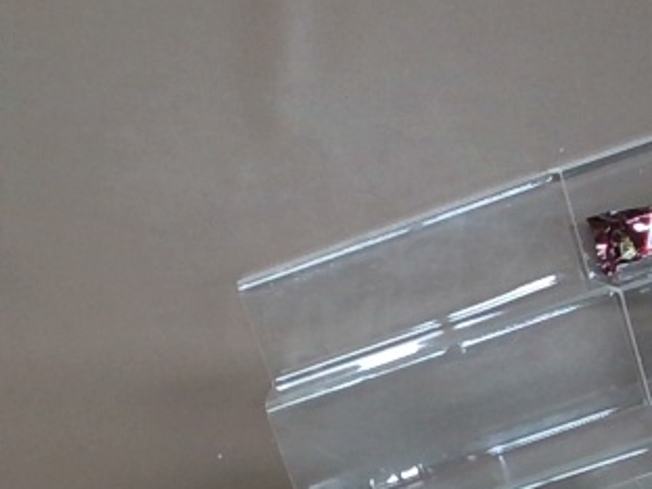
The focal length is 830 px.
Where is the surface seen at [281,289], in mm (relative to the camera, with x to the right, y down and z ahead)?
(-32, 32, 588)

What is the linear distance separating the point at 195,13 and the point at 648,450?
40.9 cm

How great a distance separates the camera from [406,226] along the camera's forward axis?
1.909 feet

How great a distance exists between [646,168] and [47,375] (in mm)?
449

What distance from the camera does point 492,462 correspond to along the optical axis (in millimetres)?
576

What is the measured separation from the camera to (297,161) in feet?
1.930

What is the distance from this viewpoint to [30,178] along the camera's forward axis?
599mm

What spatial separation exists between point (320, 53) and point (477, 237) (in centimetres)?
16.5

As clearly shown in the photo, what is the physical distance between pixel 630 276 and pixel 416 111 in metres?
0.181

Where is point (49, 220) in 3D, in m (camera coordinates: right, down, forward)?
(-0.197, -0.017, 0.599)

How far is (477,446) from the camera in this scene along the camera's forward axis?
23.00 inches

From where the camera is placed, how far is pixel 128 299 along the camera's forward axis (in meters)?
0.597

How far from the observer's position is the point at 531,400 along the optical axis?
586 mm

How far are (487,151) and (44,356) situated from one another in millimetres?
349

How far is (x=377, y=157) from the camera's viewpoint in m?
0.585

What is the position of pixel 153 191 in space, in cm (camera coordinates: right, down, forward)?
(-12.2, -3.7, 59.4)

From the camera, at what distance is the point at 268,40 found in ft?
1.926

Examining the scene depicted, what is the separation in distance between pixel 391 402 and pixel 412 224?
0.127m
